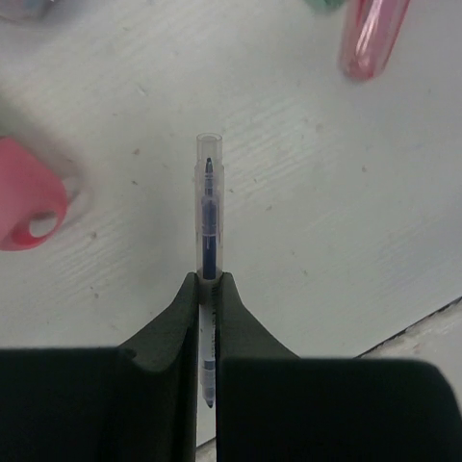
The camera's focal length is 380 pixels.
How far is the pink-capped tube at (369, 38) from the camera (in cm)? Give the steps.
Real size ~ 2.4 cm
Edges: (344, 34), (393, 42)
Apparent size = sqrt((393 - 344)**2 + (42 - 34)**2) = 50 px
Distance from the camera = focal length * real size / apparent size = 380 * 2.4 / 50 = 18.2 cm
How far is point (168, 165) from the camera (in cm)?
19.1
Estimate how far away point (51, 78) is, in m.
0.170
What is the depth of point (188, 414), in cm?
6.4
